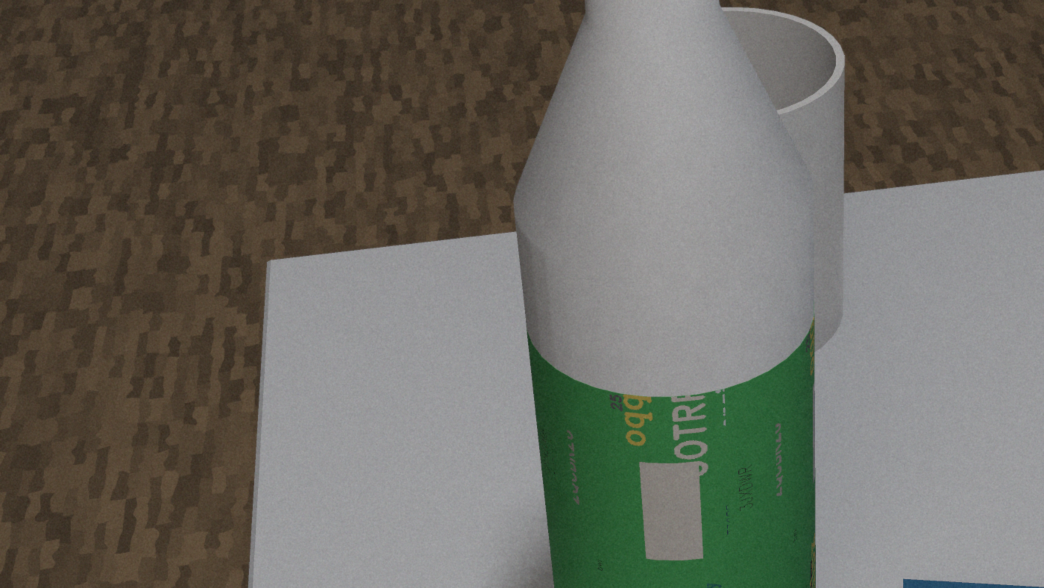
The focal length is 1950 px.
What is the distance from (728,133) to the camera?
462 mm

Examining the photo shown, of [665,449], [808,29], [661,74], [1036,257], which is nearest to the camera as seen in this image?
[661,74]

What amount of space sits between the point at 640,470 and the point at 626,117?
0.096 meters

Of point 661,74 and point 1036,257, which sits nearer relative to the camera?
point 661,74

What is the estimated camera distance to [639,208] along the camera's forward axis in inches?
18.19

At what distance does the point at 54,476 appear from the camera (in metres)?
2.215

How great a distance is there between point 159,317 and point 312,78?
625 millimetres

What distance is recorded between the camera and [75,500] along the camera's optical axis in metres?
2.177

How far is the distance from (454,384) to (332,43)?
2.354 meters

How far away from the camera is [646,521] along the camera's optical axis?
510 mm

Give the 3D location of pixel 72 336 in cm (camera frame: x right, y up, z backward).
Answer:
(-56.2, -5.3, -244.5)

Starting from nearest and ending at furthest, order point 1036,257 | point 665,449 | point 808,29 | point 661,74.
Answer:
1. point 661,74
2. point 665,449
3. point 808,29
4. point 1036,257

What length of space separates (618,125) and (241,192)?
2278mm

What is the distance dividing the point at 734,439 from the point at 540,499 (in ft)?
0.658

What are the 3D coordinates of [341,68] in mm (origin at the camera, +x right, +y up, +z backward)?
(-274, 344, -2976)

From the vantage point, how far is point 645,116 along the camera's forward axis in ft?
1.500

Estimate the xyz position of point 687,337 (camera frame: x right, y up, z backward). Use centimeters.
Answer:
(4.0, -1.1, -47.5)

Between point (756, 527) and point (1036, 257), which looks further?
point (1036, 257)

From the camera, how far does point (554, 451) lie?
1.703 ft

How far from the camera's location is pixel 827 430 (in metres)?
0.705

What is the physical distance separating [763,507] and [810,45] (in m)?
0.268

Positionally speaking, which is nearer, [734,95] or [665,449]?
[734,95]

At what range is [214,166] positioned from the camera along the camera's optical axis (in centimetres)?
276.5
